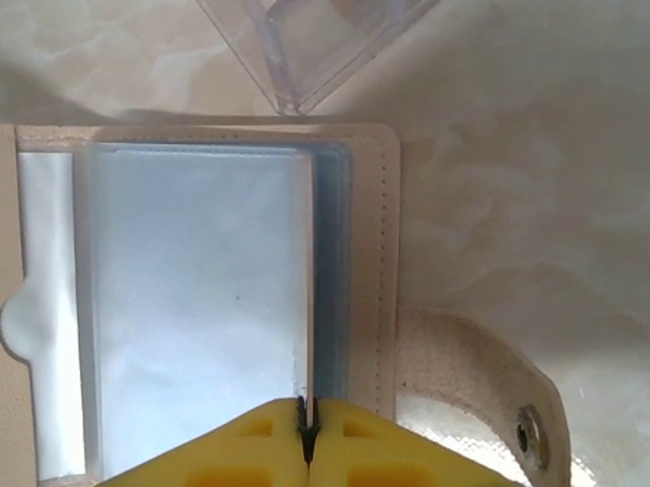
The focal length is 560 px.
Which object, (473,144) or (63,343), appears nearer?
(473,144)

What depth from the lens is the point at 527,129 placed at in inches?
4.66

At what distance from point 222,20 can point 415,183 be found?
0.062 metres

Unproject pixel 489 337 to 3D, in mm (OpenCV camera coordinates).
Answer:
(36, 21, 127)

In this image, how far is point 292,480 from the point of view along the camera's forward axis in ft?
0.219

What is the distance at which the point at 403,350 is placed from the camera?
13.1cm

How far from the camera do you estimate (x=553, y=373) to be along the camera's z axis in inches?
4.91

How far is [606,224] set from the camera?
0.383 ft

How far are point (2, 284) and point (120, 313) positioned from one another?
0.100ft

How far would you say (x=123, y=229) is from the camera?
14.0 cm

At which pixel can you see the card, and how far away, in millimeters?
(307, 284), 129 millimeters

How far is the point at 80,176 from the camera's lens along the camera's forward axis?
5.60 inches

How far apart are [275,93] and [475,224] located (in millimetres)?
56

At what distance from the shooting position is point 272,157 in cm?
12.6

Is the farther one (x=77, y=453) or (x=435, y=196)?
(x=77, y=453)

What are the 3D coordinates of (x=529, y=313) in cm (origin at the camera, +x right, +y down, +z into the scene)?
(4.4, 1.5, 12.4)

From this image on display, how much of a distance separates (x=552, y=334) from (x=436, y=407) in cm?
3.1

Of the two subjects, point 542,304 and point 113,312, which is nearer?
point 542,304
